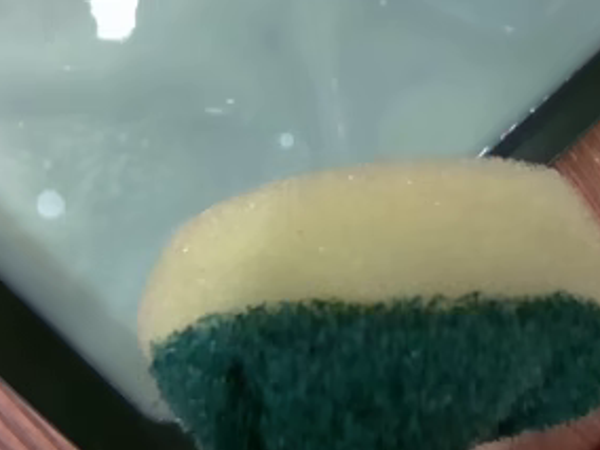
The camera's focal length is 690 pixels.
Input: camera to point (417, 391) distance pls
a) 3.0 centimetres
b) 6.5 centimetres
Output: b
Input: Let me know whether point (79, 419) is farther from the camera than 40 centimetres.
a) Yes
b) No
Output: b
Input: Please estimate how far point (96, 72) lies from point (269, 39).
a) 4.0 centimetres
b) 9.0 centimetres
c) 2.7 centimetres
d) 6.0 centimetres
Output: d
